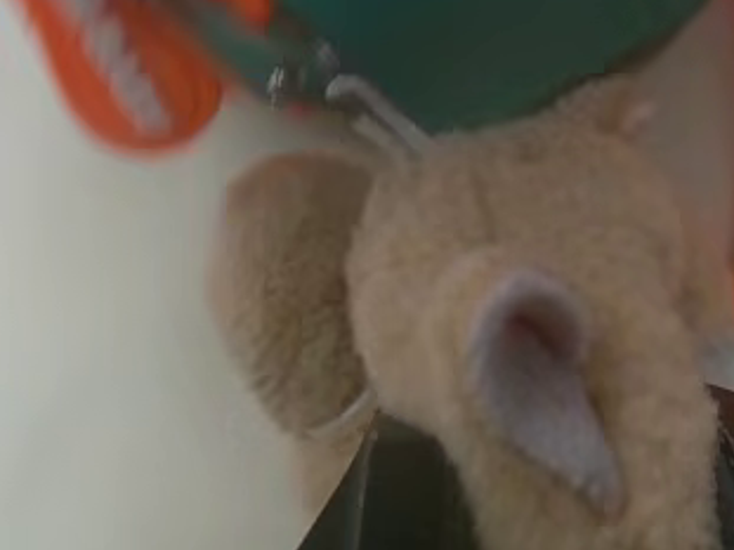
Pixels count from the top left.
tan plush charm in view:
YES
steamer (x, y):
Not in this picture
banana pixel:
Banana not found
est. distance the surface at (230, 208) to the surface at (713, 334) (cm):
5.7
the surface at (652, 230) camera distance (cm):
8.5
